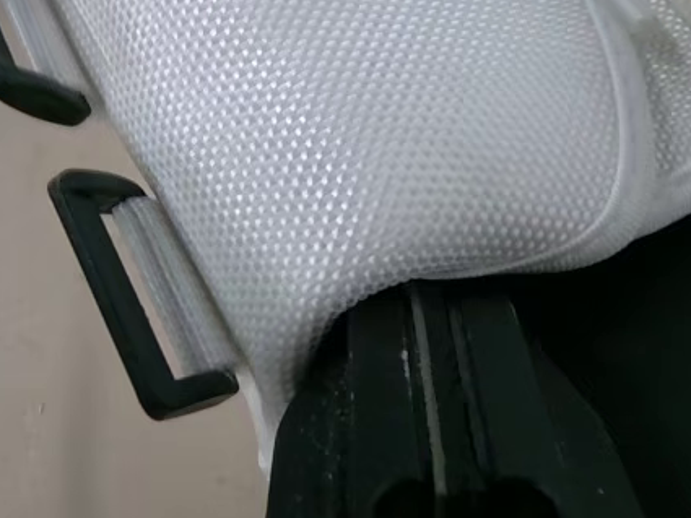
The picture puts the spot at pixel 356,143 at a depth of 7.3 centimeters.
Between the spot at pixel 218,468 and the spot at pixel 152,122, the more distant from the lens is the spot at pixel 218,468.
The spot at pixel 324,116 lies at roughly 7.5 centimeters from the camera.
The picture puts the spot at pixel 581,28 at a depth of 8.3 centimeters.
The actual distance between the spot at pixel 389,284 and the spot at pixel 581,28 is close to 4.5 centimeters.
